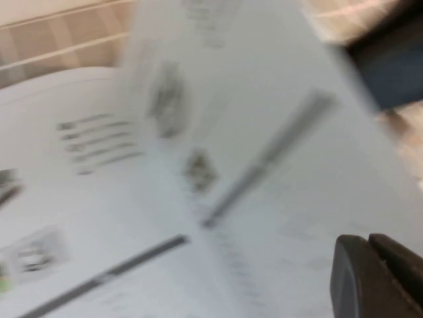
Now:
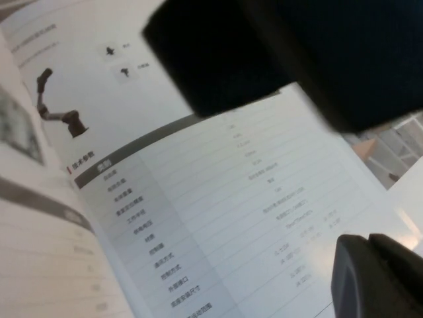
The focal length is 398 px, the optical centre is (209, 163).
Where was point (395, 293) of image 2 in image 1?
on the gripper
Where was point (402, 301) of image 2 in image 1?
on the gripper
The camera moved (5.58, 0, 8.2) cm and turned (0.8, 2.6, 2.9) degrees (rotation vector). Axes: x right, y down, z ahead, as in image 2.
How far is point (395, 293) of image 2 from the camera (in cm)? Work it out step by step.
In image 1: it moves with the camera, so can't triangulate
Estimated depth ~ 7.9 cm
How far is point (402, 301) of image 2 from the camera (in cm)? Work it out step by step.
In image 1: it moves with the camera, so can't triangulate
Estimated depth ~ 7.7 cm
